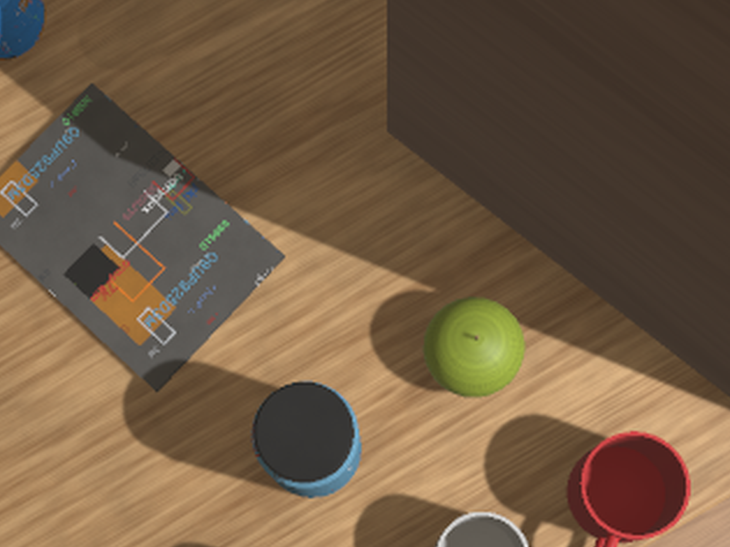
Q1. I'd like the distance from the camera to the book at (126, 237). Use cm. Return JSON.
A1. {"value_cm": 116.3}

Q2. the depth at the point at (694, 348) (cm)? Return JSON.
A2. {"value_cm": 109.3}

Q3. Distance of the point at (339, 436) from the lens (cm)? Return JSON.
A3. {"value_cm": 100.1}

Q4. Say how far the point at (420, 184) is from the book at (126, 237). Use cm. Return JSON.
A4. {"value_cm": 25.4}

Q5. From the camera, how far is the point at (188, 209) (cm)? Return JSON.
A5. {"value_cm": 116.7}

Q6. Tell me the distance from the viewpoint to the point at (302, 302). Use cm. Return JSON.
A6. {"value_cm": 115.7}

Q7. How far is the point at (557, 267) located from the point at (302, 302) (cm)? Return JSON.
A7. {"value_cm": 21.4}

